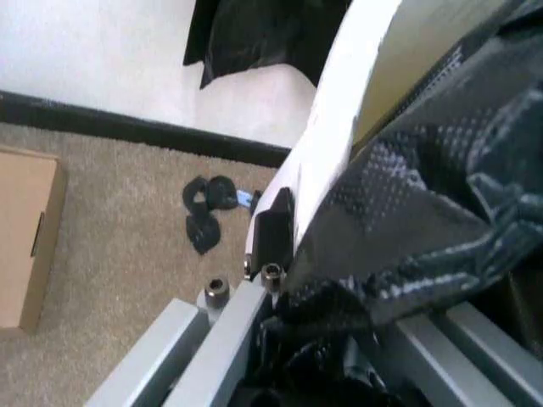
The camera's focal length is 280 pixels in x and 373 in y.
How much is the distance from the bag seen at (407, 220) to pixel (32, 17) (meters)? Around 0.48 meters.
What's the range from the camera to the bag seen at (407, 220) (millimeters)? Maybe 55 millimeters.
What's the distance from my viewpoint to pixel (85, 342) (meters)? Its depth is about 0.38 meters.
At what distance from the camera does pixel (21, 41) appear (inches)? Around 14 inches.
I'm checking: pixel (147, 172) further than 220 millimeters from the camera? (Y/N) Y
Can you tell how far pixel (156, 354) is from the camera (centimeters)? Close to 6 centimeters.
